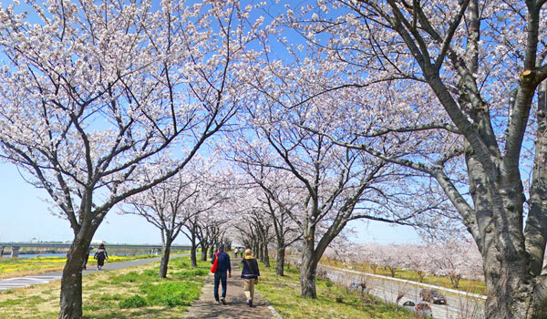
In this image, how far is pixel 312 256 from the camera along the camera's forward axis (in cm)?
1111

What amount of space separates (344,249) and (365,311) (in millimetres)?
17441

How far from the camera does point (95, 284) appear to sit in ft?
40.5

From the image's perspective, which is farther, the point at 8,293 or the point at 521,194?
the point at 8,293

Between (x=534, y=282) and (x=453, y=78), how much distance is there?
4616 millimetres

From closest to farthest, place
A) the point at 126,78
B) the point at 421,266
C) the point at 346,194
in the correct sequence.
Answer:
the point at 126,78 < the point at 346,194 < the point at 421,266

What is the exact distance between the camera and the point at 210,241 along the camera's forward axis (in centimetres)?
3750

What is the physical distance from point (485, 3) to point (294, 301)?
9.28 m

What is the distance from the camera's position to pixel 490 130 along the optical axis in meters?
4.54

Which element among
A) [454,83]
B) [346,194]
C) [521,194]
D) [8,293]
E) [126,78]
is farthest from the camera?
[346,194]

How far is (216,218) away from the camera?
29.0 m

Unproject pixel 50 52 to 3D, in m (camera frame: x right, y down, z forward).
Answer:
(-4.72, -2.27, 6.70)

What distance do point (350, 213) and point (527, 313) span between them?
7.58 meters

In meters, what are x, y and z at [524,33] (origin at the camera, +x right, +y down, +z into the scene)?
(4.63, -2.33, 5.82)

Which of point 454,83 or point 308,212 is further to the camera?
point 308,212

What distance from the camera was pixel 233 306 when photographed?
899cm

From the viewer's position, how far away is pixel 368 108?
10430mm

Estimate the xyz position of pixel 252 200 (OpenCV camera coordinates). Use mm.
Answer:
(-1435, 2839, 22125)

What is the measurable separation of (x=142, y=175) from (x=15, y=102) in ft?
15.0

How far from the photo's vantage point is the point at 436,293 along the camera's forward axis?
18.2 metres

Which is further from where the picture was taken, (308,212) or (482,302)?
(308,212)

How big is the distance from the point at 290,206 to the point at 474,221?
15658 mm

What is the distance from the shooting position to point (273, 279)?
17.1m
